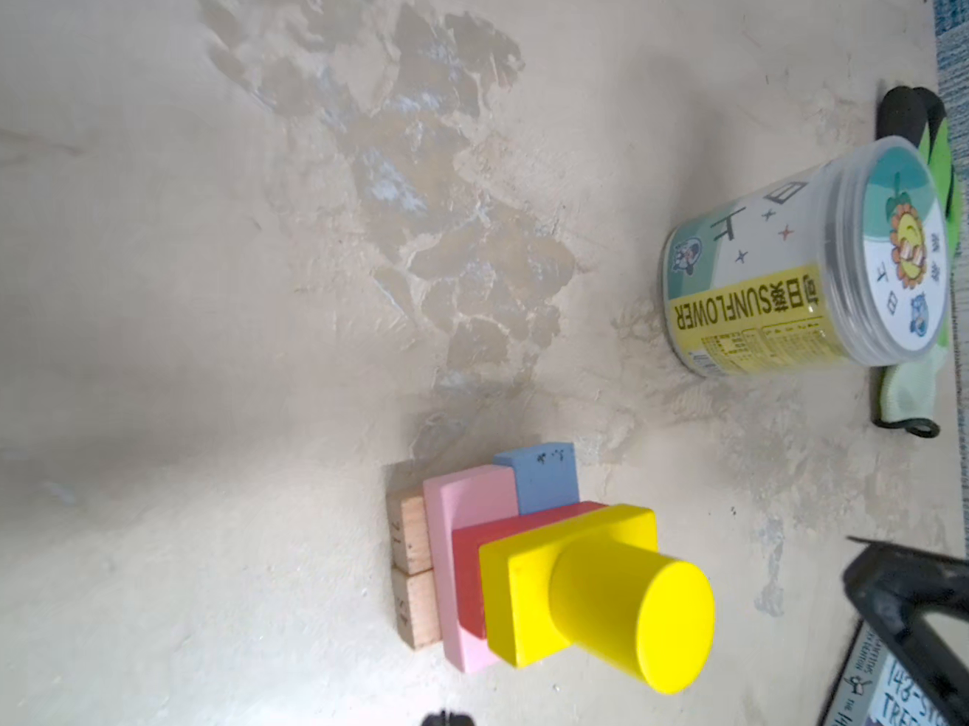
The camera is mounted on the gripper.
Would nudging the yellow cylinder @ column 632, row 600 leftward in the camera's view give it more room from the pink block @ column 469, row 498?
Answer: no
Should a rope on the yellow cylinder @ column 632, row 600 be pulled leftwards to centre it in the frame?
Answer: yes
